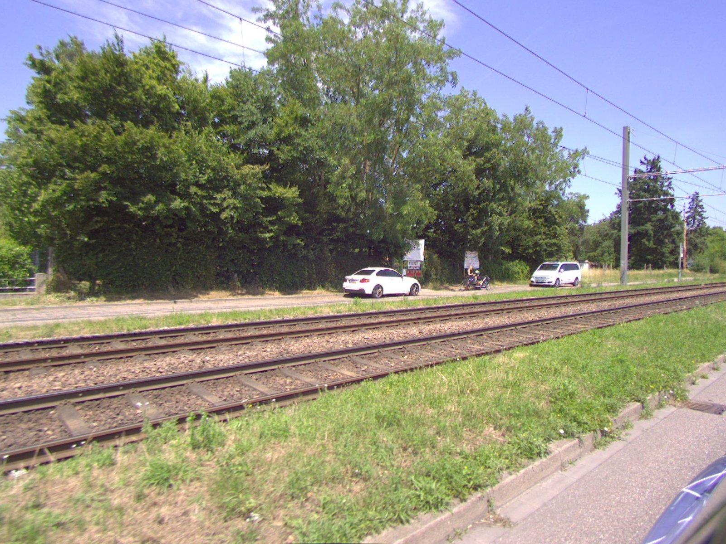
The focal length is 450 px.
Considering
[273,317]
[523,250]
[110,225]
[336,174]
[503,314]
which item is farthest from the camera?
[523,250]

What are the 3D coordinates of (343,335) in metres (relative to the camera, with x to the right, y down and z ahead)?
(-0.41, 1.29, 9.54)

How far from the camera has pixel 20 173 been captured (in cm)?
1429

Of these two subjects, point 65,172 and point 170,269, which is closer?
point 65,172

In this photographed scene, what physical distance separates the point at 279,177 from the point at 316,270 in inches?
207

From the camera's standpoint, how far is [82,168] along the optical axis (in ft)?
49.9

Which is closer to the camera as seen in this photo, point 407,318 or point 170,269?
point 407,318

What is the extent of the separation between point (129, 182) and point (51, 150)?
2.48 meters

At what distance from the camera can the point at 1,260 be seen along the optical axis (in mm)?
14510

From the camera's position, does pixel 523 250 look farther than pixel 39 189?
Yes

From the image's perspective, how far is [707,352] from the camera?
731 centimetres

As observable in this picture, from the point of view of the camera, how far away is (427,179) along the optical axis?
29.4 m

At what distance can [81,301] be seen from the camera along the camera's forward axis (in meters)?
15.2

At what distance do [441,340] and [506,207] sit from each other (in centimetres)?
2933

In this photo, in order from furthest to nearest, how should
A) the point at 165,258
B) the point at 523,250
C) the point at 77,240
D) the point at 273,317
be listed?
the point at 523,250, the point at 165,258, the point at 77,240, the point at 273,317

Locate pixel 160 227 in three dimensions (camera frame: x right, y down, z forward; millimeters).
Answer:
(-8571, -1824, 18605)

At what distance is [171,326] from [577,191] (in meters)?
39.2

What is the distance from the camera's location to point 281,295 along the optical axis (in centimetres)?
1983

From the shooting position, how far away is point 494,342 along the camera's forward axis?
32.1 ft

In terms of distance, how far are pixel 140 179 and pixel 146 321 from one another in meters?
9.71

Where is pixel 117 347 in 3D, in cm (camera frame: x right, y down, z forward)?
(-442, 132, 787)

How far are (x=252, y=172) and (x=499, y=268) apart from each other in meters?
23.3

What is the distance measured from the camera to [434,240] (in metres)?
30.8
